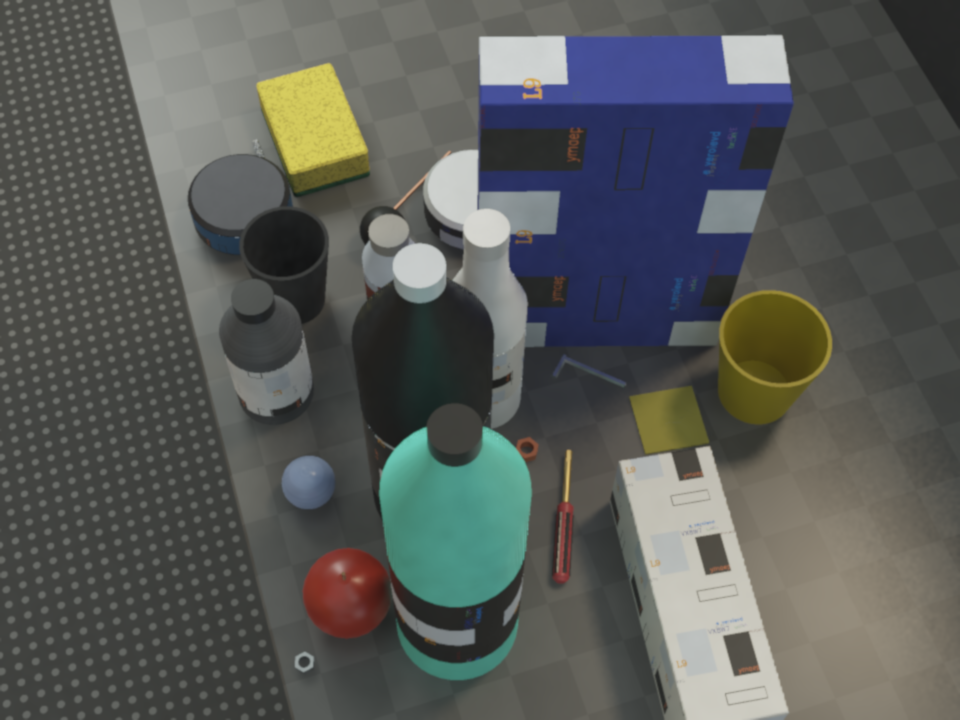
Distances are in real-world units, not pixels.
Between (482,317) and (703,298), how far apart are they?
27.3cm

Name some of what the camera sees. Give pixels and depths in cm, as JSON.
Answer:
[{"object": "ball", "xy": [308, 482], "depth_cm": 100.8}, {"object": "box", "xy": [629, 177], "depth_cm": 91.5}]

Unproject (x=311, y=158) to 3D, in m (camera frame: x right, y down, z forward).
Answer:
(-0.142, -0.170, 1.157)

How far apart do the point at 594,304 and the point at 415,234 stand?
19.1cm

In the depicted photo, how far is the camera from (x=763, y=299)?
1.042 metres

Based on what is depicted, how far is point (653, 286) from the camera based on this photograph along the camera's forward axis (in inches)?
40.68

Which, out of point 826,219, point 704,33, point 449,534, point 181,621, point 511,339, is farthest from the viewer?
point 181,621

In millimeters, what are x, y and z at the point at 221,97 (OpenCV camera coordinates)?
(-233, -236, 1235)

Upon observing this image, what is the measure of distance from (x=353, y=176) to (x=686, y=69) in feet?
1.318

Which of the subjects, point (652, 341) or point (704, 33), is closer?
point (652, 341)

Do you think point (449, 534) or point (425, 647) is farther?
point (425, 647)

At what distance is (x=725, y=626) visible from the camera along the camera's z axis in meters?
0.921

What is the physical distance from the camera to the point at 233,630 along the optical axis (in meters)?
1.740

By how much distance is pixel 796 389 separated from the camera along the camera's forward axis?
1.009 meters

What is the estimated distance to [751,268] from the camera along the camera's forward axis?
1150 millimetres

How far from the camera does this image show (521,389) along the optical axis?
1091 millimetres

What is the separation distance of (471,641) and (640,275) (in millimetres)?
301

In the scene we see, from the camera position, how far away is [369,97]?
123.7 centimetres
